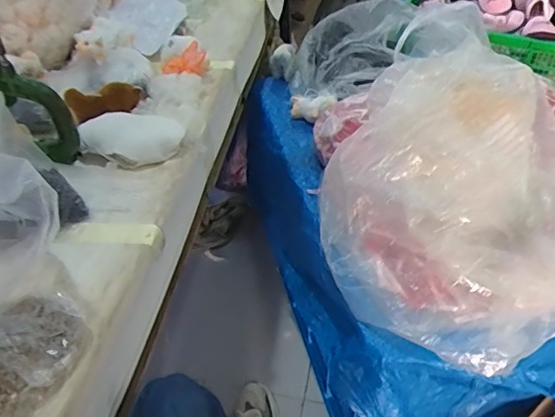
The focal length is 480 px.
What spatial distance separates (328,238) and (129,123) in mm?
424

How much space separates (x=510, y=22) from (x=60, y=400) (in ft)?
5.882

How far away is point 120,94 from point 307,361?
83.7 cm

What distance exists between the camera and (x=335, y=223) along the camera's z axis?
901 millimetres

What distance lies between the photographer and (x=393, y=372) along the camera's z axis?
2.566 ft

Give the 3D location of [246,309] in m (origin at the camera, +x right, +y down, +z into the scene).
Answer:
(-0.093, 0.307, 1.468)

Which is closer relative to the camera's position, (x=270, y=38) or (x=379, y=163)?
(x=379, y=163)

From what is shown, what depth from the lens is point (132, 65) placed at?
3.336 ft

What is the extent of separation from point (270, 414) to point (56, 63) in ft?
3.040

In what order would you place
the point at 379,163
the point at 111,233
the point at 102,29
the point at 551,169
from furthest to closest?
1. the point at 102,29
2. the point at 551,169
3. the point at 379,163
4. the point at 111,233

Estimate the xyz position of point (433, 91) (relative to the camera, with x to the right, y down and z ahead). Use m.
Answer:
(0.272, -0.205, 0.843)

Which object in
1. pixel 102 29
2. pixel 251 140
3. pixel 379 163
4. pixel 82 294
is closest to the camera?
pixel 82 294

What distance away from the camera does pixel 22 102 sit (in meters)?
0.873

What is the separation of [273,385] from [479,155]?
81.6cm

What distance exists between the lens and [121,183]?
818mm

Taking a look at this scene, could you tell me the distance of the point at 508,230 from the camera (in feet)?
2.791

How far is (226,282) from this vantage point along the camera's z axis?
1.535m

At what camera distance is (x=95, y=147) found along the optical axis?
85.5cm

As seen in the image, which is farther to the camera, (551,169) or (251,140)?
(251,140)

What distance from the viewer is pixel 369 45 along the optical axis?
4.264ft

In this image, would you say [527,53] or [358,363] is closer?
[358,363]

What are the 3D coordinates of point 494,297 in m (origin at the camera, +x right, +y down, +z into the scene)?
(0.339, 0.138, 0.755)

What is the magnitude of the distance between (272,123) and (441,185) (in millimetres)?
587
